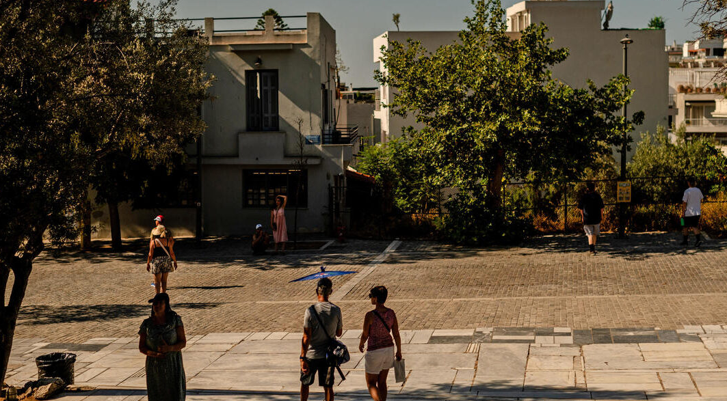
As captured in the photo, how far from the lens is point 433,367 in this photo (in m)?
10.5

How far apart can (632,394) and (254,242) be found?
575 inches

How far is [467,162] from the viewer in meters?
21.6

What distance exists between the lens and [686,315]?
1263 centimetres

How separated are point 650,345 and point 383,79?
1341 centimetres

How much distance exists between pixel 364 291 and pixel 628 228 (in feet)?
33.5

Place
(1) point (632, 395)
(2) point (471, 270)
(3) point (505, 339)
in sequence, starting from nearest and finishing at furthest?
1. (1) point (632, 395)
2. (3) point (505, 339)
3. (2) point (471, 270)

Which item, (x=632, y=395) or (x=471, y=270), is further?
(x=471, y=270)

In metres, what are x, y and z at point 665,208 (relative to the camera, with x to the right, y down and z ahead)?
(8.87, 0.22, 23.08)

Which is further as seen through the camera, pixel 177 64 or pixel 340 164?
pixel 340 164

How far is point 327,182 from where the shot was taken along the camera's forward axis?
88.0 ft

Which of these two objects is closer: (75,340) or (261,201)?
(75,340)

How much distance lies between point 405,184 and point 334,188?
11.6 ft

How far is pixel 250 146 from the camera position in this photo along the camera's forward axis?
26.7 metres

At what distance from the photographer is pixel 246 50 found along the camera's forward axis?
2640 centimetres

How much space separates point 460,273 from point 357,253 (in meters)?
4.41

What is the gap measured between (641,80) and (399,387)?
3775 cm

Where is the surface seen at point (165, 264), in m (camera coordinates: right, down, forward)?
(-4.04, 1.30, 16.14)

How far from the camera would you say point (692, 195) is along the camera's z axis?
18.9 m

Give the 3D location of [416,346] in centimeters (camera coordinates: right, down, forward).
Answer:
(78, 216, 1163)

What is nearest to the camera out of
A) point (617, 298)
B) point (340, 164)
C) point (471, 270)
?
point (617, 298)

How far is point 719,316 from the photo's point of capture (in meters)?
12.4

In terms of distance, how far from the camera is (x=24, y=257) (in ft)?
29.7
